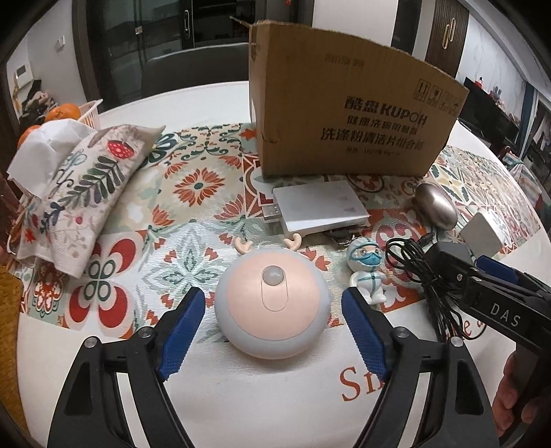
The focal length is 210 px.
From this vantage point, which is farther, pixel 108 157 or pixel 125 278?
pixel 108 157

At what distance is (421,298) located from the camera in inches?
5.52

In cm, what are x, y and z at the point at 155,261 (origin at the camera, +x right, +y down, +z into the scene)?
(-9.5, 2.2, 15.1)

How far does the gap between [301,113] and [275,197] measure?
7.4cm

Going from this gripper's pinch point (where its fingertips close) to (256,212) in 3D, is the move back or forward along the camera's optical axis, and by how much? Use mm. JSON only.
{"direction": "forward", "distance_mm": 53}

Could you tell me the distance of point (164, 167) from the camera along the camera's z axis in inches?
8.65

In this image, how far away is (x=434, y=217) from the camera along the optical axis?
174mm

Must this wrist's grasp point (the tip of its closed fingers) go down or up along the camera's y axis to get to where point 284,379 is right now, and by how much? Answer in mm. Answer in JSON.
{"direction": "down", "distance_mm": 55}

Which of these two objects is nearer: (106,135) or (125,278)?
(125,278)

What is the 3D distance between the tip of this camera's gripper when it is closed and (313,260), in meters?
0.044

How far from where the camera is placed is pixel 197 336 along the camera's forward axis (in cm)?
12.2

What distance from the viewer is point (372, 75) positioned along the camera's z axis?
0.119m

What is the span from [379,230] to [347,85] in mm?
129

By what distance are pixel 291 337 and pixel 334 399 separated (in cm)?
5.9

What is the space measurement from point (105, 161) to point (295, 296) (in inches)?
8.62

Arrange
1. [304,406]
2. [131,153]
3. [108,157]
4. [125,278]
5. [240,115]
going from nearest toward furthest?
[304,406]
[125,278]
[108,157]
[131,153]
[240,115]

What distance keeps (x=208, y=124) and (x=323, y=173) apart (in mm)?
199

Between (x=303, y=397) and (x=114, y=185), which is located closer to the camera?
(x=303, y=397)

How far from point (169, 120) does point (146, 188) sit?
7.45 inches

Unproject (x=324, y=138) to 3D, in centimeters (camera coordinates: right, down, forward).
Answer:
(4.6, -8.7, 17.3)

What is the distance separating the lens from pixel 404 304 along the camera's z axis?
13.8 centimetres

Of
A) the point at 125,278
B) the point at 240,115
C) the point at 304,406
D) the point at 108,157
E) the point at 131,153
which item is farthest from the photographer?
the point at 240,115

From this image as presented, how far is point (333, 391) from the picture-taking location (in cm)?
10.4

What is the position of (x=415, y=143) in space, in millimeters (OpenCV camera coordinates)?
(159, -101, 182)

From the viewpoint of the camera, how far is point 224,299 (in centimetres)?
11.2

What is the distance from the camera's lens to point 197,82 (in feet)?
1.538

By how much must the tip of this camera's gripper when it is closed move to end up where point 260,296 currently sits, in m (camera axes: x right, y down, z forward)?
(-0.007, -0.002, -0.022)
